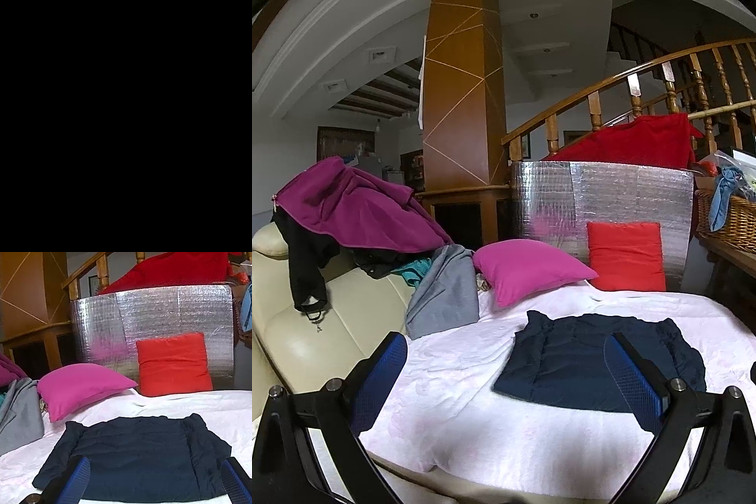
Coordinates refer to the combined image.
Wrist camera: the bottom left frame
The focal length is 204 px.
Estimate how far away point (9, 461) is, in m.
0.599
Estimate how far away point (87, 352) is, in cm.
123.8
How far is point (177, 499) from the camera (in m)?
0.406
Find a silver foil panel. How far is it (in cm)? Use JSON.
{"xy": [150, 318], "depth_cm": 113.7}
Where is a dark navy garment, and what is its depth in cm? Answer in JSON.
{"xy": [144, 460], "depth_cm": 47.5}
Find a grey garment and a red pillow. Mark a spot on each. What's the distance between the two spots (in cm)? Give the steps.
Grey garment: at (18, 417), depth ≈ 74.3 cm
Red pillow: at (174, 364), depth ≈ 109.6 cm
Offset across the image ≈ 74.8 cm
Depth offset = 109.6 − 74.3 = 35.3 cm
Total distance = √(offset across the image² + depth offset²) = √(74.8² + 35.3²) = 82.7 cm
